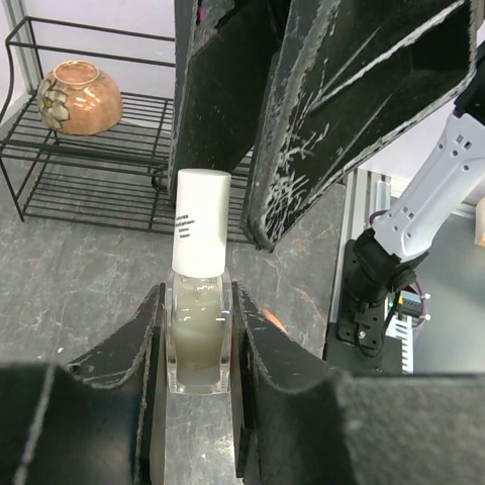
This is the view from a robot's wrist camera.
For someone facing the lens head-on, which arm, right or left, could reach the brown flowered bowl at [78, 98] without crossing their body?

right

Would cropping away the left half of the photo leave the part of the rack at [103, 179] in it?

no

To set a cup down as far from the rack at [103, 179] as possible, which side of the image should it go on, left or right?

right

